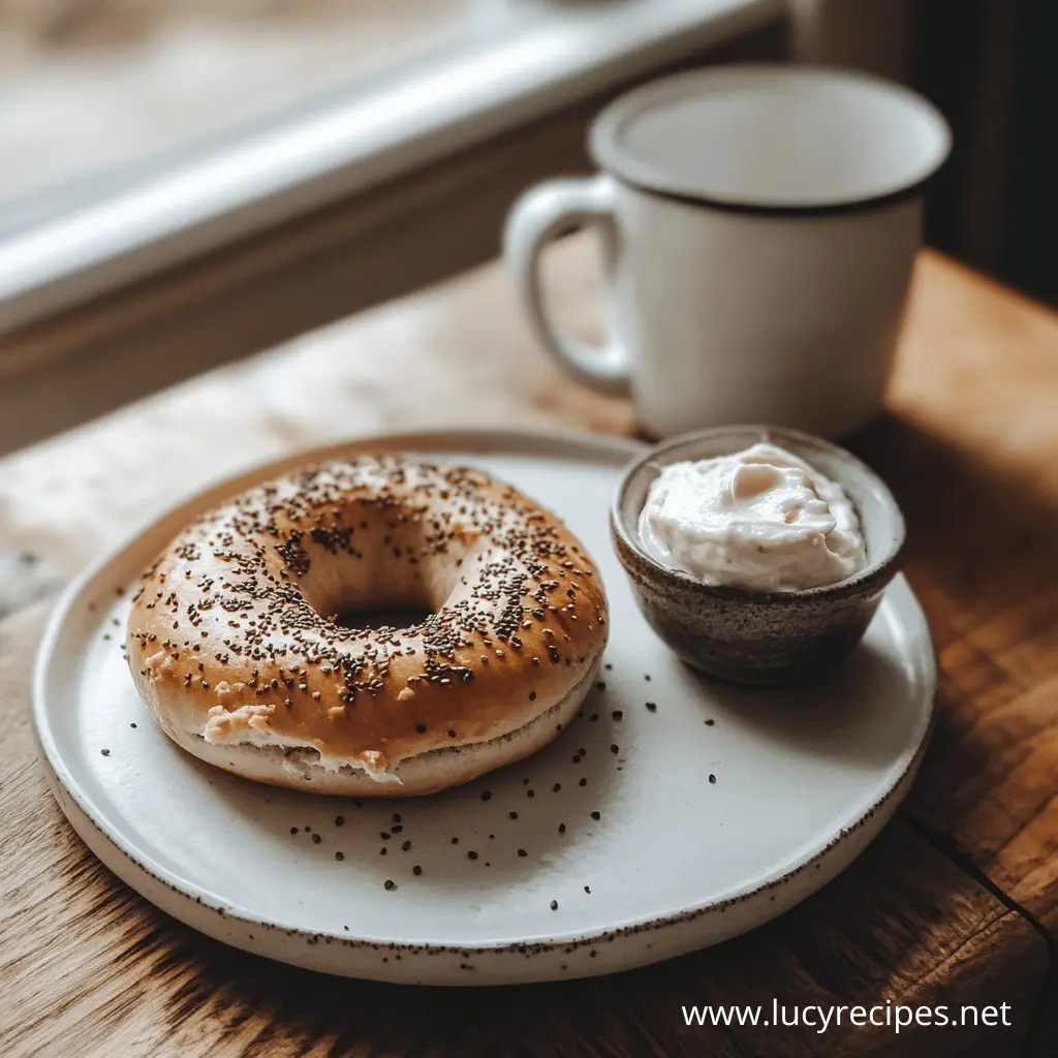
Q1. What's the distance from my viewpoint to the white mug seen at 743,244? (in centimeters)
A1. 49.1 cm

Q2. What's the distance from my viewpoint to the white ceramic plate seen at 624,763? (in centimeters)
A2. 43.0 cm

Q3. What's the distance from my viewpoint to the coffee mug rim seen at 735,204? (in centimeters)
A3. 48.3 cm

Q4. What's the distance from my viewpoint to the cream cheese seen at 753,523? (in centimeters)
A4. 42.3 cm

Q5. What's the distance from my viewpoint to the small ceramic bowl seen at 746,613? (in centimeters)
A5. 42.5 cm

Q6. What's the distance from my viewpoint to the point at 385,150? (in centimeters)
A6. 70.3 cm

